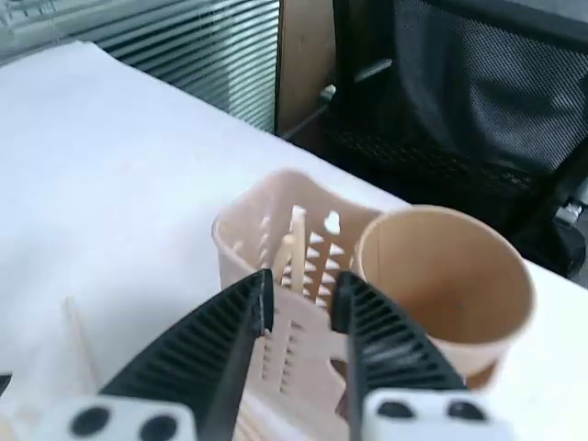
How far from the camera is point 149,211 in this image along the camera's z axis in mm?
457

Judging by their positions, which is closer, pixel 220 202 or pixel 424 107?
pixel 220 202

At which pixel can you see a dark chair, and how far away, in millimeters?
[479, 101], 635 millimeters

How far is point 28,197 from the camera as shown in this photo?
1.479ft

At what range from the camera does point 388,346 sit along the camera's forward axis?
0.095 meters

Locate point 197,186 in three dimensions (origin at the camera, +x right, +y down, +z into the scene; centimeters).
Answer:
(-10.7, -3.2, 48.9)

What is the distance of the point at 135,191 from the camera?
476 mm

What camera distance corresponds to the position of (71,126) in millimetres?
538

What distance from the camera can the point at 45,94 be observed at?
58.2 cm

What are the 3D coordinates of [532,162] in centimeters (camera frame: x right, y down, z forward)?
(37.6, -8.0, 64.6)

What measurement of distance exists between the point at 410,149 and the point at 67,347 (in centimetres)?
61.2

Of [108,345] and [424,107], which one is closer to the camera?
[108,345]

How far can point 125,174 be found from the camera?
19.39 inches

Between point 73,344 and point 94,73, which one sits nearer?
point 73,344

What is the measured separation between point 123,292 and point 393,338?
33.4 centimetres

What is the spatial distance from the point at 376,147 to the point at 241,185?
38.1 centimetres

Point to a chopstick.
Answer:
[296,247]

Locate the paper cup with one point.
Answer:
[446, 286]

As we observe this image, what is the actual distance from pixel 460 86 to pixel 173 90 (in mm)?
433

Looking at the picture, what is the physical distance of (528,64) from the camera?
1.841ft

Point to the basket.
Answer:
[266, 230]
